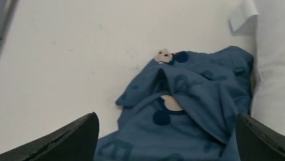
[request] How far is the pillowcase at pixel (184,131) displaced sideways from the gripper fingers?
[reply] Right 2 cm
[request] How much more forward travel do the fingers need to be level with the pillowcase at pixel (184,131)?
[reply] Roughly 15 cm
